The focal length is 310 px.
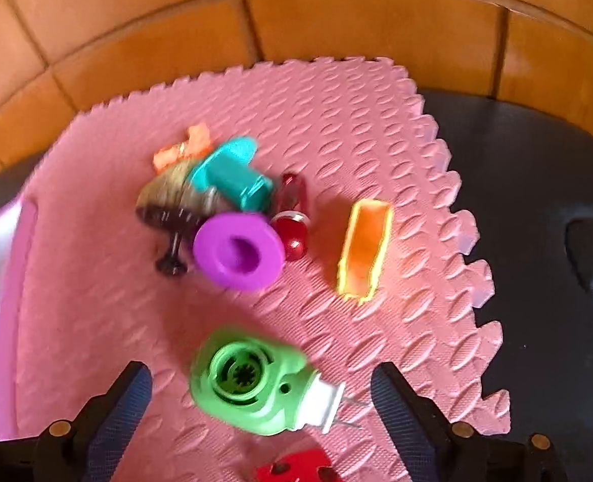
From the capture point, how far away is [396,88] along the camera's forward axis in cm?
34.3

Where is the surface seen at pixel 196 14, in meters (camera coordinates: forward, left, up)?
(0.357, 0.134, 0.345)

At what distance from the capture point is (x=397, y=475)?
0.12 metres

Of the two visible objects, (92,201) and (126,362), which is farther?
(92,201)

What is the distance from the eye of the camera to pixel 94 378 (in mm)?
174

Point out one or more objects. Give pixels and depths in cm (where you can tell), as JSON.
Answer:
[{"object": "dark table", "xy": [571, 187]}, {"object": "purple ring", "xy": [239, 250]}, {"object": "yellow-orange trough", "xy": [363, 253], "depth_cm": 18.8}]

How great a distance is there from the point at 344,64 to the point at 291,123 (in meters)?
0.17

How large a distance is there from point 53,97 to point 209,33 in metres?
0.36

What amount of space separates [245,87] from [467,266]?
0.35 m

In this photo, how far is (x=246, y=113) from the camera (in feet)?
1.12

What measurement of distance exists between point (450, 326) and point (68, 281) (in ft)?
1.03

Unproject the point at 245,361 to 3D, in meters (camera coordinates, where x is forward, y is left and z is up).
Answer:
(0.137, 0.023, -0.057)

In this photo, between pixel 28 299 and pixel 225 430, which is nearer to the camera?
pixel 225 430

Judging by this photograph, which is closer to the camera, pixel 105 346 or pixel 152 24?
pixel 105 346

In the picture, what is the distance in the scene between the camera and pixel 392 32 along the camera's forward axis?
1.209 ft

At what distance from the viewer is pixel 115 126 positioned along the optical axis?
15.48 inches

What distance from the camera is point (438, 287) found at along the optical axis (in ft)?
0.62

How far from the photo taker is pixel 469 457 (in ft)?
0.18
